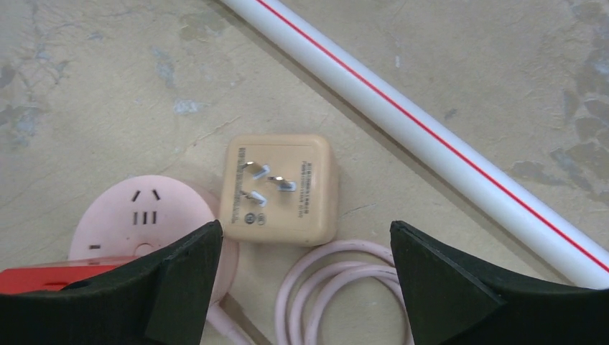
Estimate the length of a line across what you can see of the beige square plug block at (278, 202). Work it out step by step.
True size ≈ 5.5 cm
Endpoints: (277, 242), (280, 134)
Size in pixels = sqrt((280 - 277)^2 + (242 - 134)^2) = 108 px
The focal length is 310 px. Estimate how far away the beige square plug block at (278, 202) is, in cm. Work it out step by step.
Distance from the camera = focal length * true size / size in pixels = 310 * 5.5 / 108 = 15.8 cm
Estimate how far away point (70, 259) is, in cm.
19.2
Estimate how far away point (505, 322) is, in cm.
6.4
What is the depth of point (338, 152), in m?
0.217
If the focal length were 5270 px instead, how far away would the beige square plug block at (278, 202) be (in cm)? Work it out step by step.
Distance from the camera = focal length * true size / size in pixels = 5270 * 5.5 / 108 = 268.4 cm
